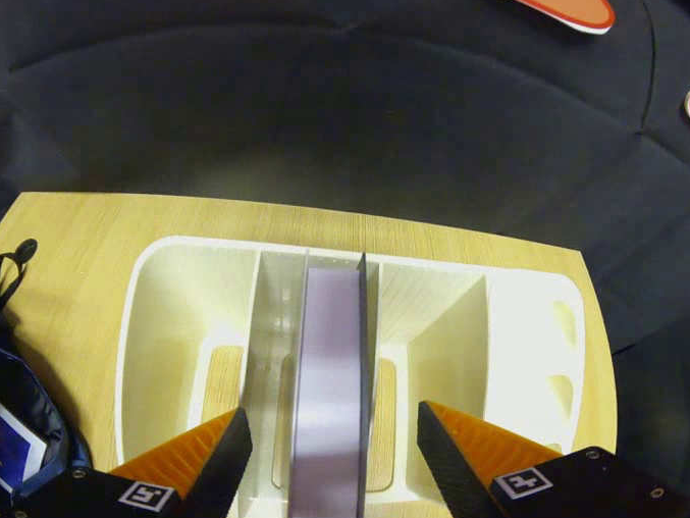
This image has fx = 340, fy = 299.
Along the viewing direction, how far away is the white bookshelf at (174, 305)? The camera is 0.258 m from the white bookshelf at (174, 305).
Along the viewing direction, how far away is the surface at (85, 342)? The camera is 0.288 m from the surface at (85, 342).
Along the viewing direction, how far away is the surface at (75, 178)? The camera is 0.357 m from the surface at (75, 178).
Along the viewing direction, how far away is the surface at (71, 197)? The camera is 0.403 m from the surface at (71, 197).
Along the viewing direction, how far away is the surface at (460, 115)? The camera is 0.235 m from the surface at (460, 115).
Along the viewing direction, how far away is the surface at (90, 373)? The camera is 0.268 m from the surface at (90, 373).
